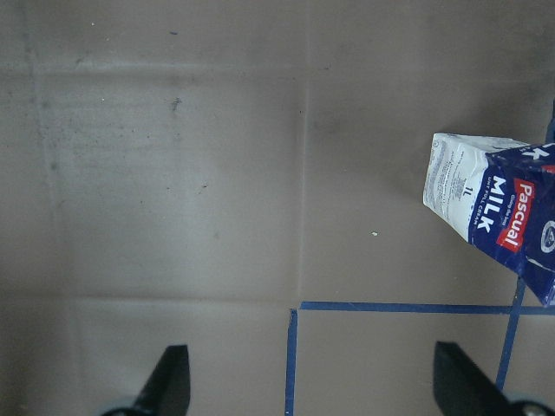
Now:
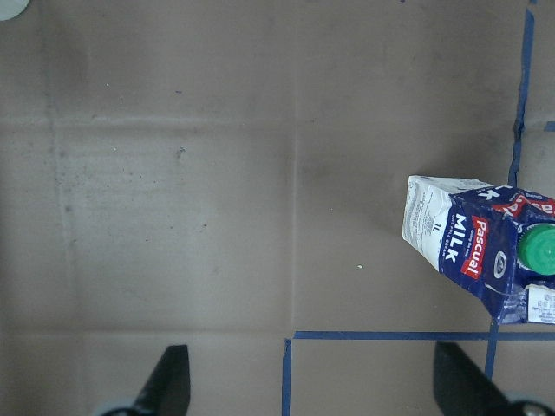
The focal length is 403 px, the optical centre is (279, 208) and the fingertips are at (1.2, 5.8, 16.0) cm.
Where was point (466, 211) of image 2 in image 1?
[506, 172]
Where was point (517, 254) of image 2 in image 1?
out of view
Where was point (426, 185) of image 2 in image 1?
[455, 144]
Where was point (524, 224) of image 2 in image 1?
out of view
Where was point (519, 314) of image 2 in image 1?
out of view
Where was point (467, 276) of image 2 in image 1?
[504, 248]
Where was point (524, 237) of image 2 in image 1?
out of view
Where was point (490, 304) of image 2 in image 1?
[534, 282]
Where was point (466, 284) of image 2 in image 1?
[503, 257]
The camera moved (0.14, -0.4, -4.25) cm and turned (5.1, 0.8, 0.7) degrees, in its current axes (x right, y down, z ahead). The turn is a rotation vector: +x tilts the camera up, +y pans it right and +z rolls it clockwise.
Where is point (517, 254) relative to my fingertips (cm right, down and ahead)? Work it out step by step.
Match in image 1: out of view, so can't triangulate
Depth ≈ 25.8 cm
Right of the camera = (x - centre x) × depth / focal length = (517 - 279) × 25.8 / 403 = 15.2 cm
Down from the camera = (y - centre y) × depth / focal length = (254 - 208) × 25.8 / 403 = 2.9 cm
Offset = (right, down, depth) - fingertips = (15.2, 2.9, 25.8) - (1.2, 5.8, 16.0) = (14.0, -2.9, 9.8) cm
Between the fingers? no
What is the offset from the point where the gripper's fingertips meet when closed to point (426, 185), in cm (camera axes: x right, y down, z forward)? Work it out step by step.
Match in image 1: (455, 144)
Lens distortion: small
Without the rotation = (455, 144) rotated by (-5.1, -0.8, -0.7) degrees = (446, 179)
Parallax in x = 446 - 426 = 20 px
Pixels from centre = 446 - 279 = 167 px
Depth = (focal length × move right - pixels from centre × move ahead) / parallax = (403 × 0.14 - 167 × (-4.25)) / 20 = (56.42 - (-709.75)) / 20 = 766.17 / 20 = 38.3 cm
Right of the camera = (x - centre x) × depth / focal length = (426 - 279) × 38.3 / 403 = 14.0 cm
Down from the camera = (y - centre y) × depth / focal length = (185 - 208) × 38.3 / 403 = -2.2 cm
Offset = (right, down, depth) - fingertips = (14.0, -2.2, 38.3) - (1.2, 5.8, 16.0) = (12.8, -8.0, 22.3) cm
Between the fingers? no
